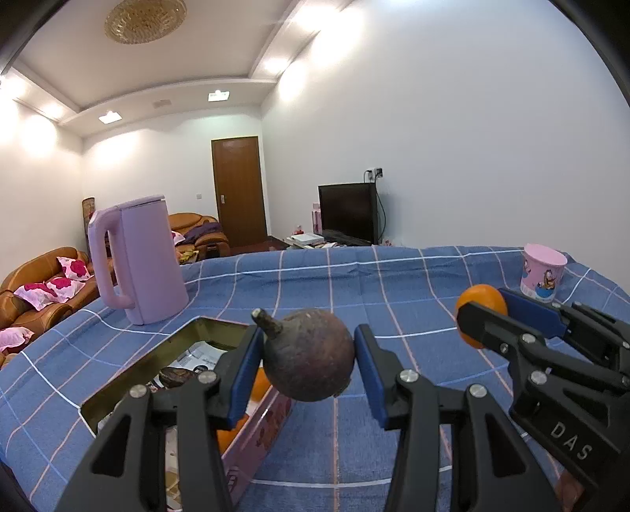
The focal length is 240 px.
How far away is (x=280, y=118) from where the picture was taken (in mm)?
3076

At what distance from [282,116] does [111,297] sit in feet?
11.621

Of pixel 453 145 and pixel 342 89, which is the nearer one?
pixel 453 145

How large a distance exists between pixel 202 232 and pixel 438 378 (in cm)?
356.9

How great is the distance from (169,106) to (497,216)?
15.036 ft

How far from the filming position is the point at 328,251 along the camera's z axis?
1.500 feet

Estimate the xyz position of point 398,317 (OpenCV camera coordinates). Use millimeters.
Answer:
(131, 69, 327)

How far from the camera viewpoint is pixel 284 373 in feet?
0.325

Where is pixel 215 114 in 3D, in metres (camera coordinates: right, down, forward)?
(-1.718, -2.879, 3.548)

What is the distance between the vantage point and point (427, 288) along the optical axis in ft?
1.266

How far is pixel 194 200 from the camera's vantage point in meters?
3.806

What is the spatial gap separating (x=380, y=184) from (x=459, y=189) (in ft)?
2.276

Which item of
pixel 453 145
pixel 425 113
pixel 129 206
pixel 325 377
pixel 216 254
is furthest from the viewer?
pixel 216 254

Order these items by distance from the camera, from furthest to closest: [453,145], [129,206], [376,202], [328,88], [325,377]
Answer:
[328,88] → [376,202] → [453,145] → [129,206] → [325,377]

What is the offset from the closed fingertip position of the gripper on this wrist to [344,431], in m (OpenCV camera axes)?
(0.030, 0.098, 0.033)

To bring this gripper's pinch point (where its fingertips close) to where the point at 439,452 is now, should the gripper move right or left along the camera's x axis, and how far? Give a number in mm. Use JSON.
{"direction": "right", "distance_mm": 34}

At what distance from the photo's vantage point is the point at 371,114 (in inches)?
58.98

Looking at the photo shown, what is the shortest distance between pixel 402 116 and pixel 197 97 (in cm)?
348.5

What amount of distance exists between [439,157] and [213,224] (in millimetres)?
3204

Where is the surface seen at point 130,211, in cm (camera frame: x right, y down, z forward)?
(-28.7, -9.4, 30.2)

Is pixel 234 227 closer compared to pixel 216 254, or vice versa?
pixel 216 254

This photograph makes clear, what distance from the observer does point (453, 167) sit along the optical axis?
3.444 feet

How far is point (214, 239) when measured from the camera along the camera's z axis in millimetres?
3138

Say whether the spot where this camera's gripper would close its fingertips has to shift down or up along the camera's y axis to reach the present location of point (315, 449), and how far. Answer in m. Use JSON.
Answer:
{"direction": "down", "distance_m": 0.105}

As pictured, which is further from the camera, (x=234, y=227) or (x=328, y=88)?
(x=234, y=227)

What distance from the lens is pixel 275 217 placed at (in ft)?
13.684

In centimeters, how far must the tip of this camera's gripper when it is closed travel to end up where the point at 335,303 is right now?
25.7
